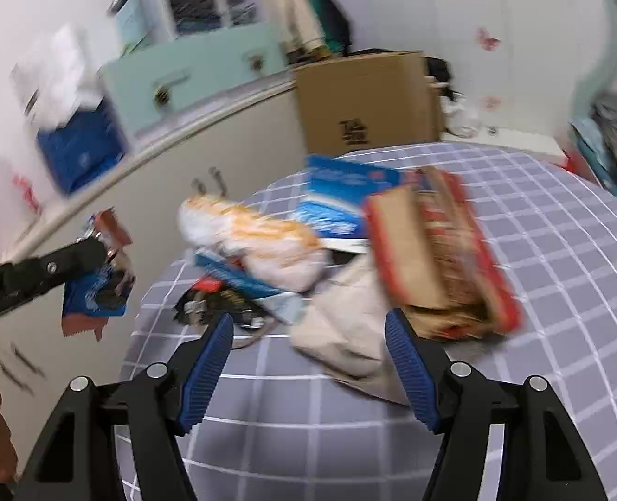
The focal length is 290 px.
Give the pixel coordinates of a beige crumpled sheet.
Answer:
[344,325]

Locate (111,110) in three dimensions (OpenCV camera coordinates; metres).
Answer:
(-0.564, -0.392, 0.600)

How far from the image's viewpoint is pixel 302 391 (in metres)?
0.159

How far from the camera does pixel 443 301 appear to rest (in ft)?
0.465

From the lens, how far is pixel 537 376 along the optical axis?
0.061m

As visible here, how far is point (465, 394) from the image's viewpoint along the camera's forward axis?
2.45 inches

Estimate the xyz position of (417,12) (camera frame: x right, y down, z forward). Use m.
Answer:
(0.564, -1.212, 1.005)

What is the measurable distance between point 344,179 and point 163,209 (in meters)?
0.621

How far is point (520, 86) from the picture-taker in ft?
3.207

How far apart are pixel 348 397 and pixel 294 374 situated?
0.125 feet

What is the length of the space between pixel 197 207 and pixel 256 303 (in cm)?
9.7

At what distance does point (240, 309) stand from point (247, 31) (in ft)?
3.555

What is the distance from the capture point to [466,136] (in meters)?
1.152

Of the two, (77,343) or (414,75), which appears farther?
(414,75)

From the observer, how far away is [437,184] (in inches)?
6.20

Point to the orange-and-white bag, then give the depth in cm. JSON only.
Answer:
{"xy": [256, 243], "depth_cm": 21.2}

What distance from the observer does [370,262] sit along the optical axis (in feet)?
0.654

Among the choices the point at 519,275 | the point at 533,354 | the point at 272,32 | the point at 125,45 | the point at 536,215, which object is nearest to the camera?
the point at 533,354

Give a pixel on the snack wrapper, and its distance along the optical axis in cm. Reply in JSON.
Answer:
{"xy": [97, 289], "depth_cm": 13.8}

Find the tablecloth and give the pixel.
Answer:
(562, 303)

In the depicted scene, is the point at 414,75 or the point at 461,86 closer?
the point at 414,75
